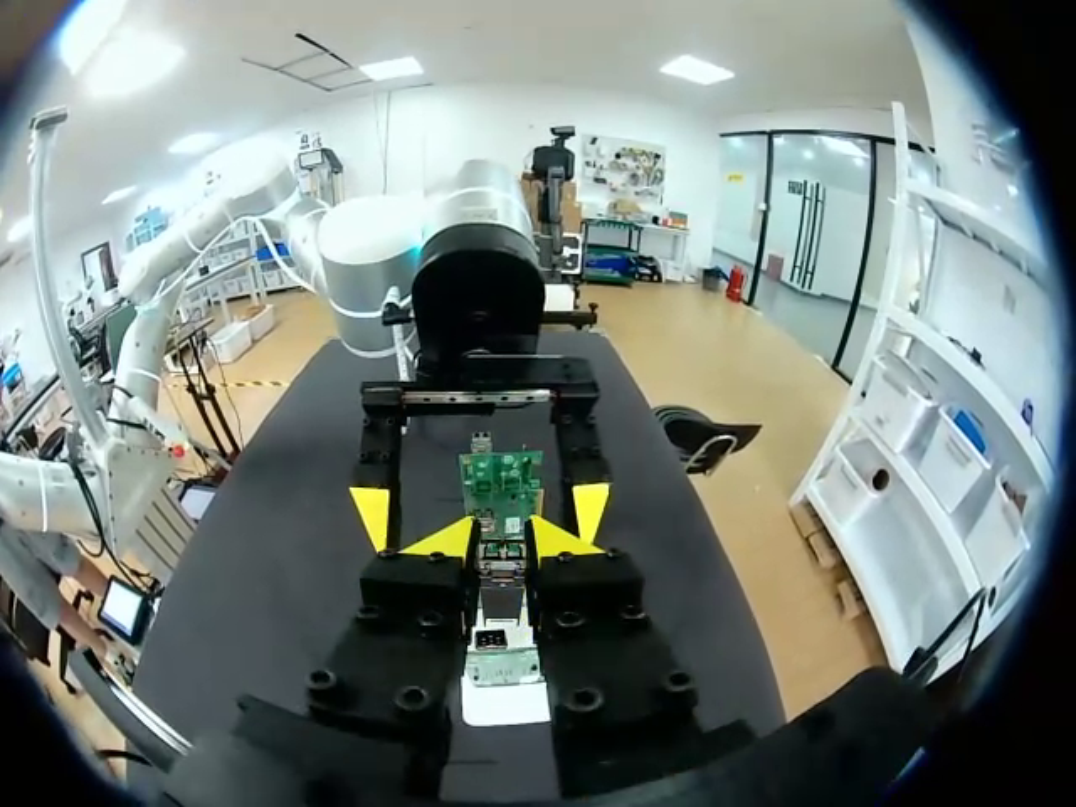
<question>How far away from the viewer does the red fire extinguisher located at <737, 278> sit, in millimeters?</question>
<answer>3481</answer>
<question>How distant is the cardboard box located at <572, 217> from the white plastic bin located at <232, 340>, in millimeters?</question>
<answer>3268</answer>
